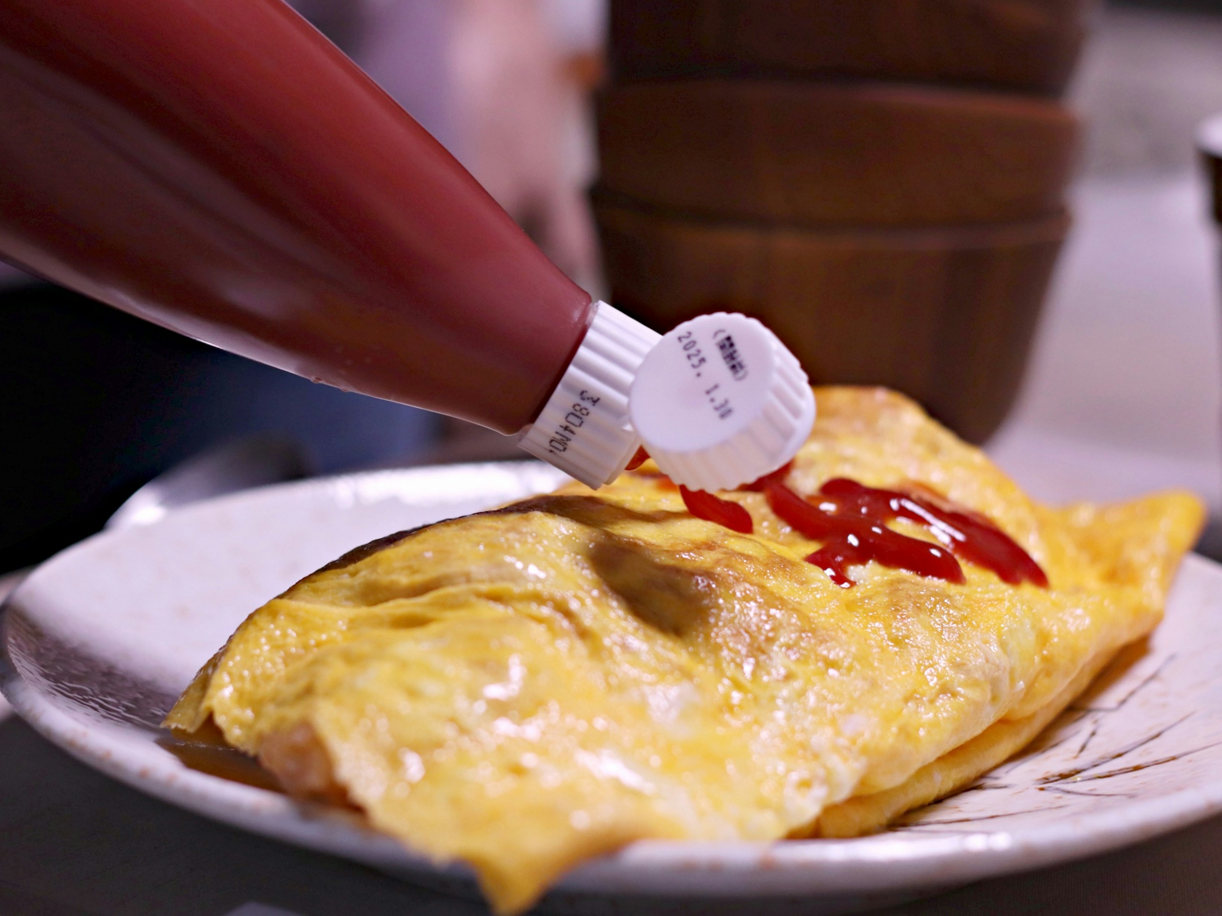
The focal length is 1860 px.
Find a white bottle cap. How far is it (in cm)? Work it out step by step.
Pixel: (676, 401)
Edges: (539, 416), (813, 396)
Size in pixels = sqrt((813 - 539)**2 + (416 - 396)**2) = 275 px
Physical size ~ 4.6 cm
Distance = focal length * physical size / size in pixels = 1860 * 4.6 / 275 = 31.1 cm
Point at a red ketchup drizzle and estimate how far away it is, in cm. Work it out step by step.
Pixel: (939, 522)
Edges: (768, 493), (1047, 574)
Size in pixels = sqrt((1047 - 768)**2 + (574 - 493)**2) = 291 px
Physical size ~ 5.7 cm
Distance = focal length * physical size / size in pixels = 1860 * 5.7 / 291 = 36.4 cm
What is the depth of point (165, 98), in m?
0.30
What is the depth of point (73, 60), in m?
0.29
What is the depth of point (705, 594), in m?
0.32
